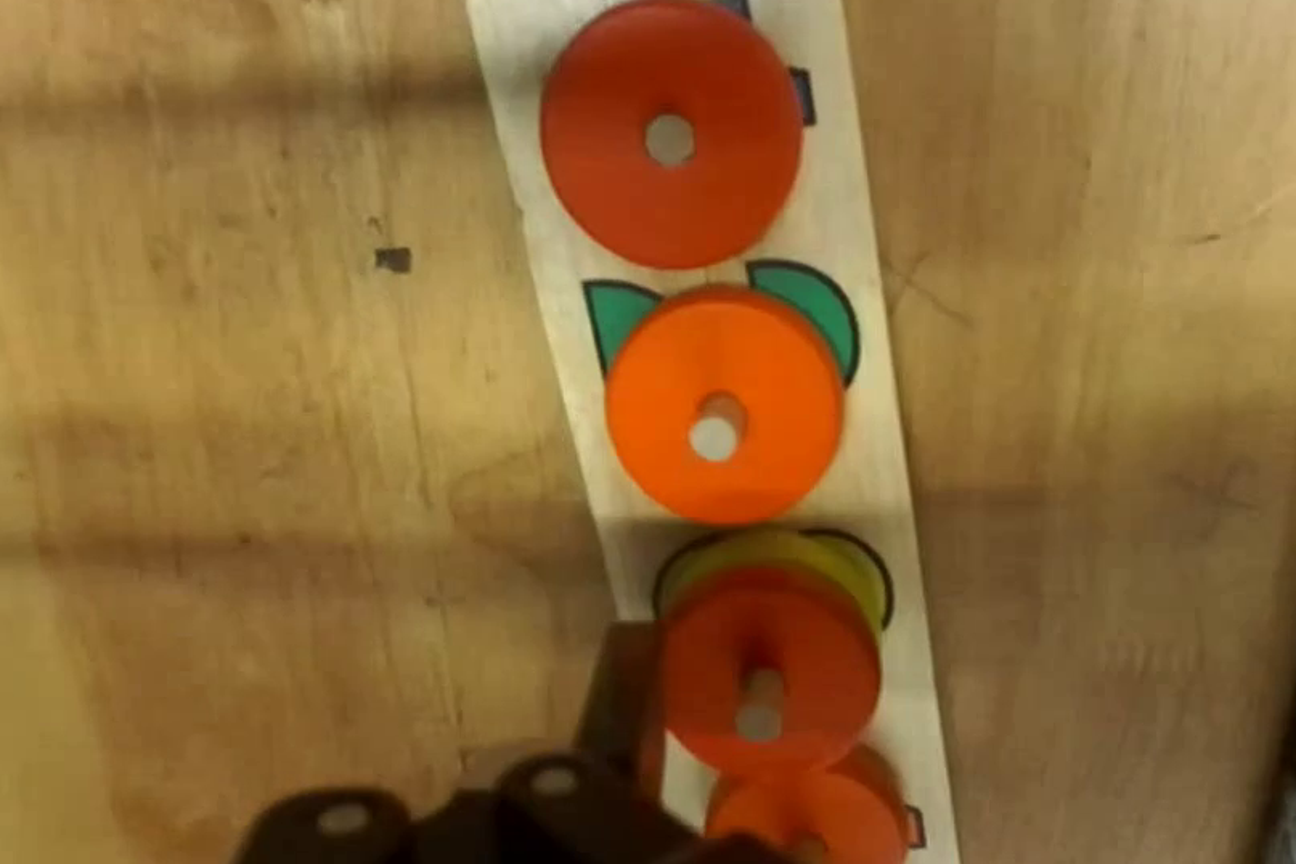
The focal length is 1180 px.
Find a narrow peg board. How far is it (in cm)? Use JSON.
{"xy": [882, 464], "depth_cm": 19.7}
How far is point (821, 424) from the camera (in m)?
0.18
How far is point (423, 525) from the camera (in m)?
0.21
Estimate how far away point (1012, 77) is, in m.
0.18
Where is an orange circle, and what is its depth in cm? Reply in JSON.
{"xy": [662, 439], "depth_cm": 17.8}
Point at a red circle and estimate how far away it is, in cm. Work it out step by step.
Pixel: (620, 169)
Endpoints: (576, 35), (768, 227)
Apparent size = √((768 - 576)² + (227 - 35)²) = 272 px
Actual size ≈ 3.6 cm
Depth = focal length × actual size / apparent size = 1180 × 3.6 / 272 = 15.6 cm
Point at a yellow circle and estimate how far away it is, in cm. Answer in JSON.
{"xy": [861, 574], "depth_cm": 19.4}
